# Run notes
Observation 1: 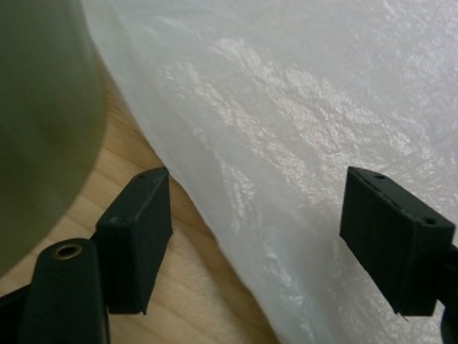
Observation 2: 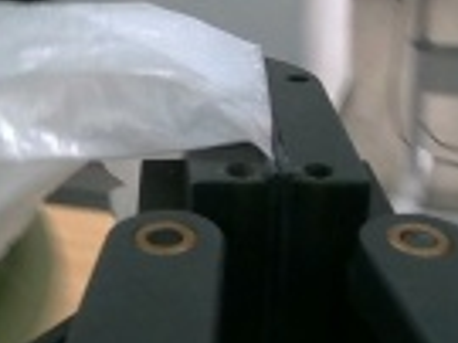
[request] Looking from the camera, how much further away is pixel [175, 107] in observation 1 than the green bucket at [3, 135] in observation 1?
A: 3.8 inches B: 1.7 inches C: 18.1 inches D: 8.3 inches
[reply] B: 1.7 inches
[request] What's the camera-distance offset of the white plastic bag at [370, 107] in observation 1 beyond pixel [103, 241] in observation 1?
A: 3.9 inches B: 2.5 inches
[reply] B: 2.5 inches
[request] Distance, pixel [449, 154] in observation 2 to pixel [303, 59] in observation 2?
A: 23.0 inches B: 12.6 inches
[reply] A: 23.0 inches
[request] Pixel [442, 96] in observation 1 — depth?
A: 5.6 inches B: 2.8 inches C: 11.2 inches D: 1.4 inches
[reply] A: 5.6 inches
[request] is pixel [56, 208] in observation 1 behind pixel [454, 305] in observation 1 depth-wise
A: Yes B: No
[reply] A: Yes
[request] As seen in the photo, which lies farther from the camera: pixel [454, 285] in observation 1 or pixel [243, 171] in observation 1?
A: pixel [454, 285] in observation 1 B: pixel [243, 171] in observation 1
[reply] B: pixel [243, 171] in observation 1
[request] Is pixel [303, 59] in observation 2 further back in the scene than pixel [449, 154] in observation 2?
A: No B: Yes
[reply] A: No
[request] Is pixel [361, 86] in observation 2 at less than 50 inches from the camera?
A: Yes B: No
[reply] B: No
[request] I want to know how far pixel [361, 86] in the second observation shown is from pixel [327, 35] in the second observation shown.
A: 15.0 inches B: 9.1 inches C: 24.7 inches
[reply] C: 24.7 inches
